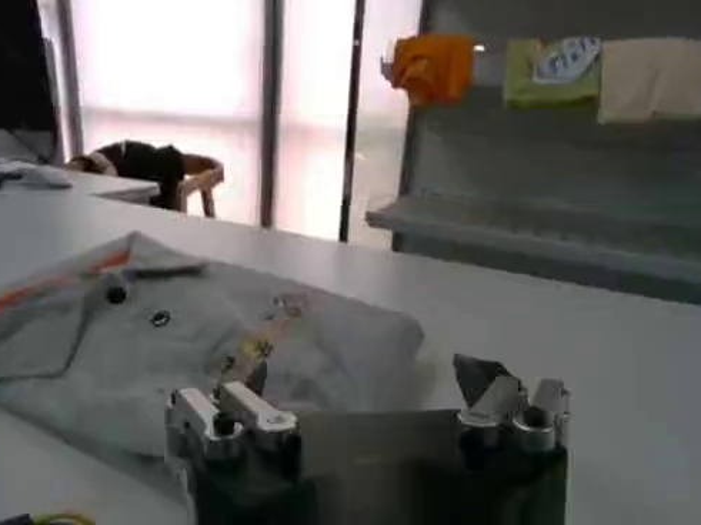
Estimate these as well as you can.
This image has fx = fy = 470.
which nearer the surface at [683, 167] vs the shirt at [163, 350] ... The shirt at [163, 350].
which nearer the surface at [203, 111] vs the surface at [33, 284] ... The surface at [33, 284].
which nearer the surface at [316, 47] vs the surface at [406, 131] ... The surface at [406, 131].
